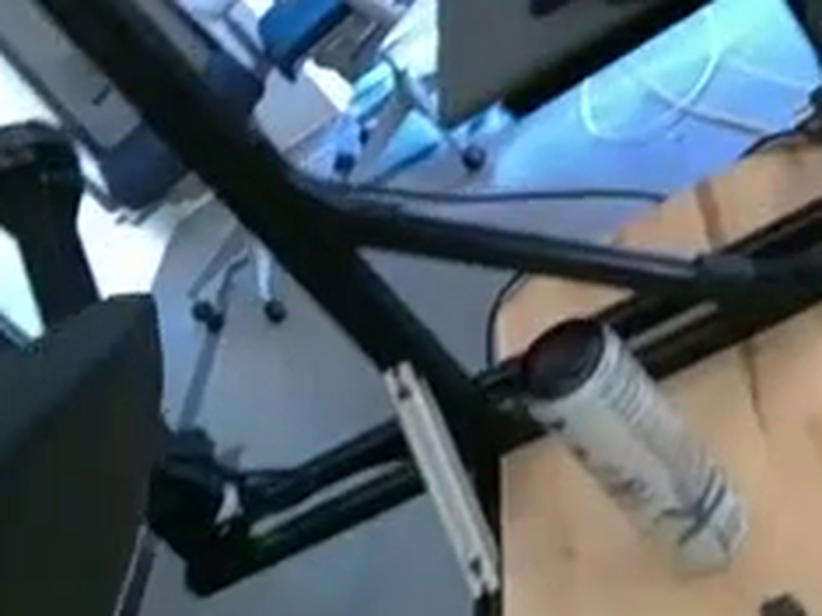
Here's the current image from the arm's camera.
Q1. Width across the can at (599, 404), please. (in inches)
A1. 2.1 in

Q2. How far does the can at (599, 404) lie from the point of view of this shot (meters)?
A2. 0.557 m

